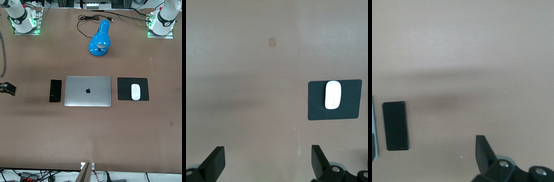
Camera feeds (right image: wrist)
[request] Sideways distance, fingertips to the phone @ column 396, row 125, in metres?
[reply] left by 0.117 m
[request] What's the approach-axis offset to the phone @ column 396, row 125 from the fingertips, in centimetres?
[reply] 35.9 cm
